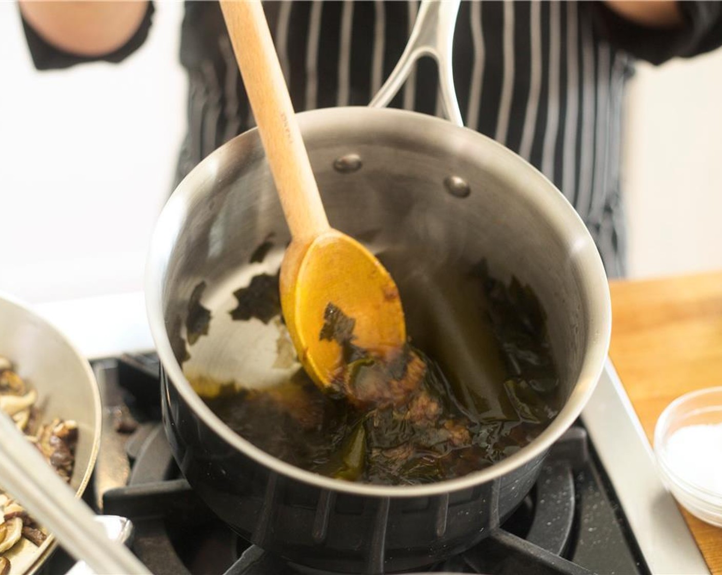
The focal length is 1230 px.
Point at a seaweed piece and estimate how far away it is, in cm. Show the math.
Position in the image: (197, 315)
Endpoints: (194, 343), (201, 281)
Span in pixels = √((201 − 194)² + (343 − 281)²) = 62 px
Physical span ≈ 2.9 cm
Depth = focal length × physical span / span in pixels = 1230 × 2.9 / 62 = 57.5 cm
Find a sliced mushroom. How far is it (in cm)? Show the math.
Position in the image: (59, 445)
Endpoints: (56, 419), (65, 480)
Span in pixels = √((65 − 56)² + (480 − 419)²) = 62 px
Physical span ≈ 2.6 cm
Depth = focal length × physical span / span in pixels = 1230 × 2.6 / 62 = 51.6 cm
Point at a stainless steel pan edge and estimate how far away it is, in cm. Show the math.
Position in the image: (459, 143)
Endpoints: (152, 251), (607, 299)
Span in pixels = √((607 − 152)² + (299 − 251)²) = 458 px
Physical span ≈ 18.8 cm
Depth = focal length × physical span / span in pixels = 1230 × 18.8 / 458 = 50.5 cm
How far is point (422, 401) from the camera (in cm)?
53.8
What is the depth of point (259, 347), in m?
0.586
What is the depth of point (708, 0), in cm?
65.8
